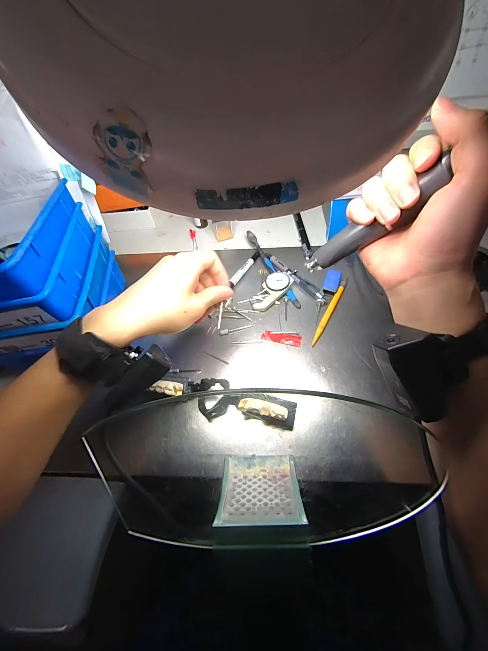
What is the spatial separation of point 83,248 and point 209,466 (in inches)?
12.32

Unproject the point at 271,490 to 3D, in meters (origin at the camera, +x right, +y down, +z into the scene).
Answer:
(0.026, 0.156, 0.250)

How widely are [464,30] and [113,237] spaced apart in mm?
588

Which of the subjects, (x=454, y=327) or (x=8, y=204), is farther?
(x=8, y=204)

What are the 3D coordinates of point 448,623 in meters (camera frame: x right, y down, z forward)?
(0.193, 0.282, 0.249)

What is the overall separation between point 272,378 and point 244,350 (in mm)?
55

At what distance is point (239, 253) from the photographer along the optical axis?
546 millimetres

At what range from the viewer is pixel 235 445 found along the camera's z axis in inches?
11.94

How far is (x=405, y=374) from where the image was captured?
0.176m

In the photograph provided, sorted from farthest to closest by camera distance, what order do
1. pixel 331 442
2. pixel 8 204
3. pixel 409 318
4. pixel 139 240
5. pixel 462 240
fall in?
pixel 139 240 → pixel 8 204 → pixel 331 442 → pixel 409 318 → pixel 462 240

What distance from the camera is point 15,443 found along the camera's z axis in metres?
0.209

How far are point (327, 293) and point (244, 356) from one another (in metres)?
0.163

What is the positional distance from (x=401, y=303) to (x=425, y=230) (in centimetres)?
5.6

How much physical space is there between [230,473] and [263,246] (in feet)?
1.234

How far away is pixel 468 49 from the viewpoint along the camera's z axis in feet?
1.067

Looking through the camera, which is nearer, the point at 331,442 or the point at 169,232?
the point at 331,442

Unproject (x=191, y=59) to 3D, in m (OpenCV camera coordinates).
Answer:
(-0.020, -0.104, 0.103)

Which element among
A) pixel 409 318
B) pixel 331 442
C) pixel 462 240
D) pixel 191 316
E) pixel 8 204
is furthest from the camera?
pixel 8 204

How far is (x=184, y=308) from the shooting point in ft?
0.827

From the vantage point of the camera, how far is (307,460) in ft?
0.952

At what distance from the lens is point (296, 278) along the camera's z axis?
42.3 centimetres

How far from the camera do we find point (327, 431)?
0.304m
